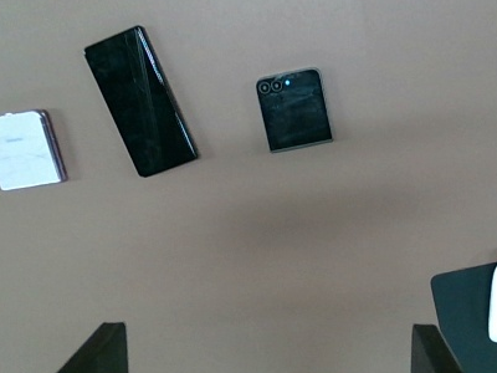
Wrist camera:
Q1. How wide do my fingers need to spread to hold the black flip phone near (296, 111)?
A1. ~0.070 metres

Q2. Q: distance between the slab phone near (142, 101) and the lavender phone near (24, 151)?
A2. ~0.149 metres

